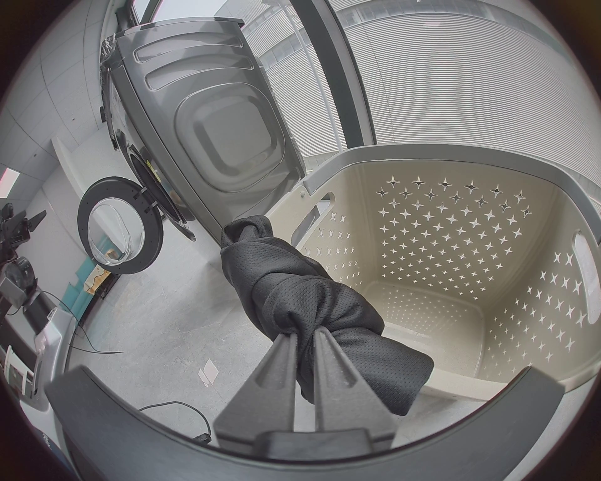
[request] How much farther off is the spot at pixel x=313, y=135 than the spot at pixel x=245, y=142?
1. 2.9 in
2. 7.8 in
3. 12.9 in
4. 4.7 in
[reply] 3.
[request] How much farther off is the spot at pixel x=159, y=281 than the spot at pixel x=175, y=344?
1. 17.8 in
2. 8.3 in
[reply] 1.
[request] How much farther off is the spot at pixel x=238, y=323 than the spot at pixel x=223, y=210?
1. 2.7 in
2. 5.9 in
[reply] 2.
